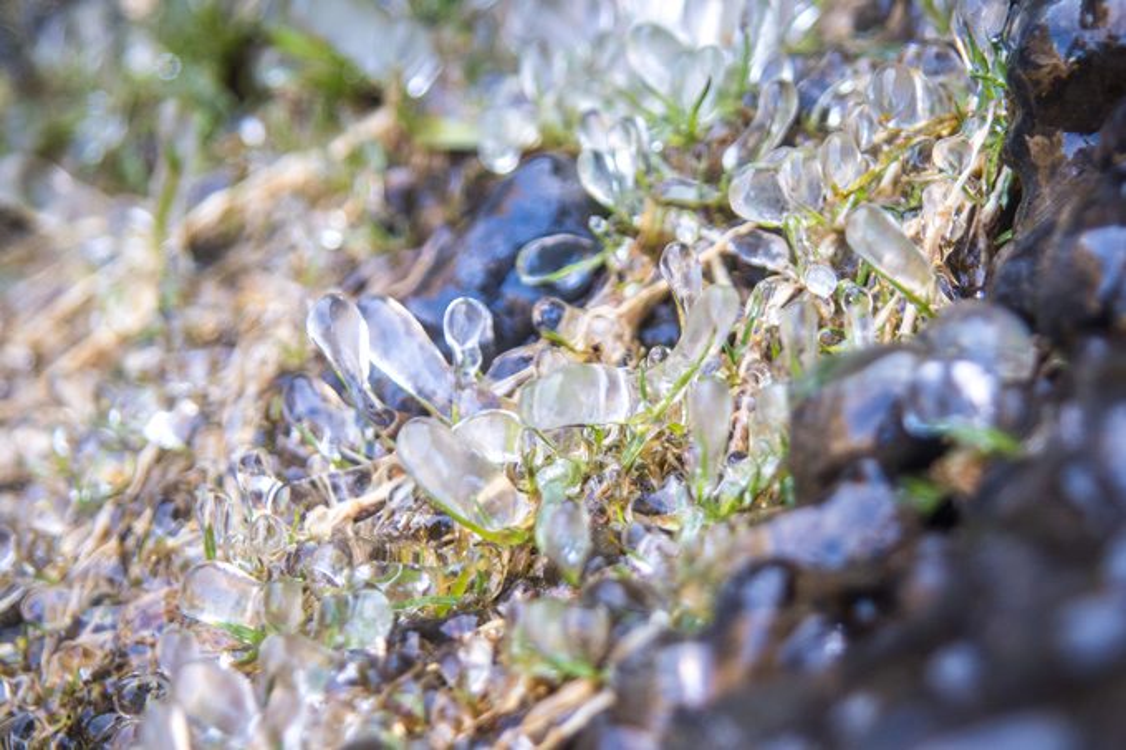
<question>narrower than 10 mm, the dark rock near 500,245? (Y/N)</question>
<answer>N</answer>
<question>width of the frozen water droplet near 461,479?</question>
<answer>Roughly 8 mm</answer>
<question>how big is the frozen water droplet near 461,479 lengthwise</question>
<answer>Roughly 19 mm</answer>
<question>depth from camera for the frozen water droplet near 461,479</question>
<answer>Roughly 205 mm</answer>
